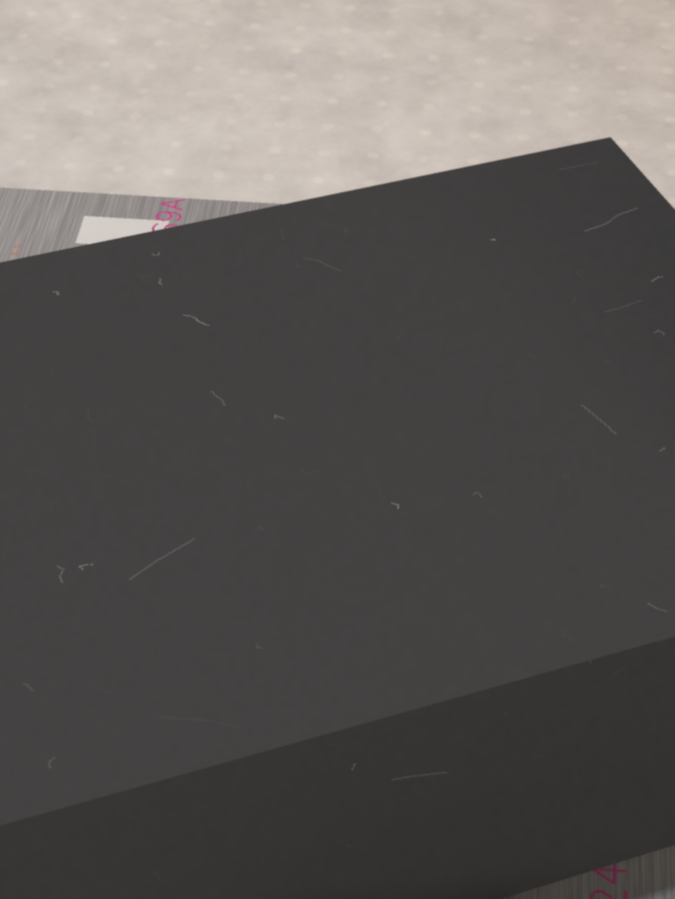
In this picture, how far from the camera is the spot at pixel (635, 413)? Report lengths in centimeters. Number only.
53.1
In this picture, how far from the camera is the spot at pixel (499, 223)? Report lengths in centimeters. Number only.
59.5
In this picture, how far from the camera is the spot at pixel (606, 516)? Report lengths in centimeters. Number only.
50.1
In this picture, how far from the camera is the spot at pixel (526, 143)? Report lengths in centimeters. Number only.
223.8
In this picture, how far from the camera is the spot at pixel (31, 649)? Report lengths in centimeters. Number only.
46.7
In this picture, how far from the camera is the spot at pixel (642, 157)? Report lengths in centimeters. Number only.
221.8
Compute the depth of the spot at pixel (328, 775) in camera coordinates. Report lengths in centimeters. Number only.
45.8
